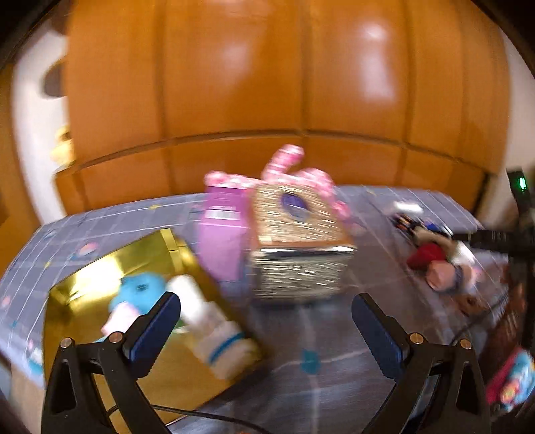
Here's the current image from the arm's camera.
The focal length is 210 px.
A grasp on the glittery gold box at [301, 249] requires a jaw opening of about 11.2 centimetres.
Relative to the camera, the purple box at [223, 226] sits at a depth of 24.4 centimetres.
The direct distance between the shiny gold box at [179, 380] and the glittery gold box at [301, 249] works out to 20.3 centimetres.
